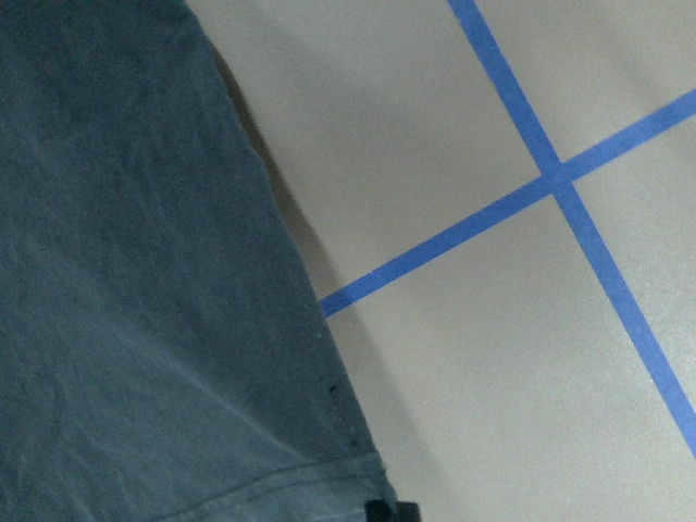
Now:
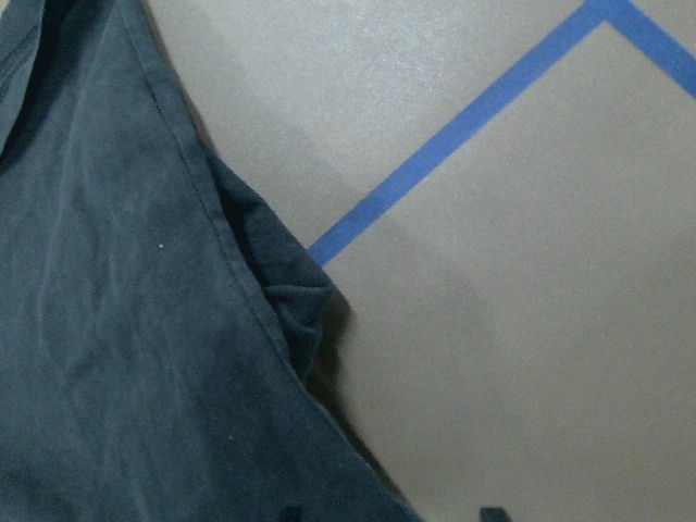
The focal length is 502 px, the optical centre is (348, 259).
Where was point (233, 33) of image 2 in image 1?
out of view
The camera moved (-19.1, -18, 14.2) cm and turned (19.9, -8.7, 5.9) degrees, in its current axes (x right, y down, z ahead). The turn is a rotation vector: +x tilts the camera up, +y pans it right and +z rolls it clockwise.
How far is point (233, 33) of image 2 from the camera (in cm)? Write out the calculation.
In image 1: out of view, so can't triangulate
Estimated depth: about 22.7 cm
